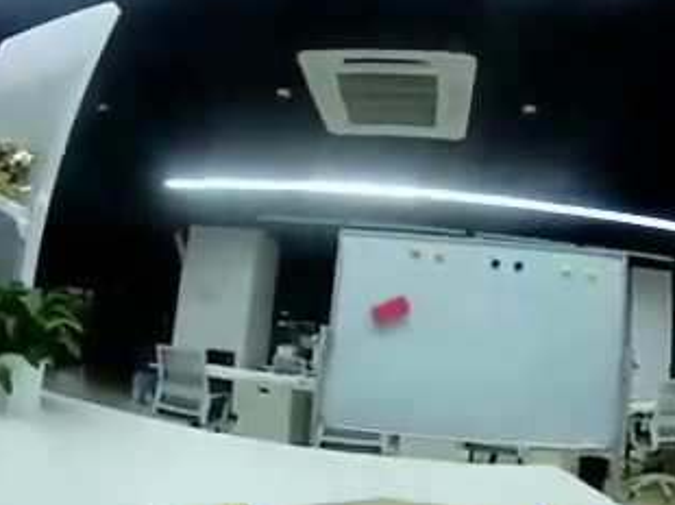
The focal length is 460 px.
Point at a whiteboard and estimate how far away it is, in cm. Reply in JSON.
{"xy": [512, 338], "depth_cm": 128.8}
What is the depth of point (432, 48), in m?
2.189
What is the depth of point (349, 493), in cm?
72.4
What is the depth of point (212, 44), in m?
2.295
